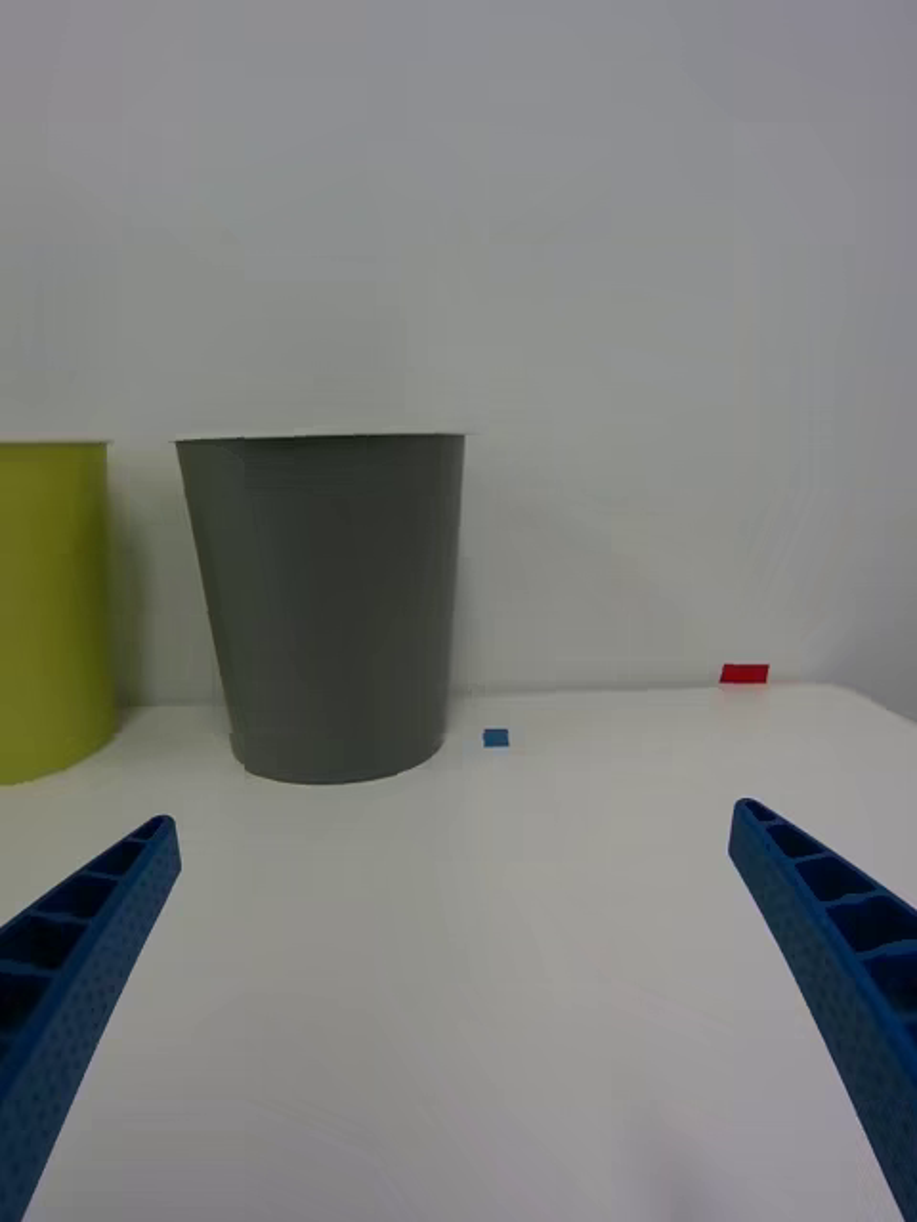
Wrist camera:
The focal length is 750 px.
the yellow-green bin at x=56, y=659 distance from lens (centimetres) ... 51
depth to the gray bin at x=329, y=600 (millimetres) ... 464
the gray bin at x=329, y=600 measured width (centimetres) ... 16
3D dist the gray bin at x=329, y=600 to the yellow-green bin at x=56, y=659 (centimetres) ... 21
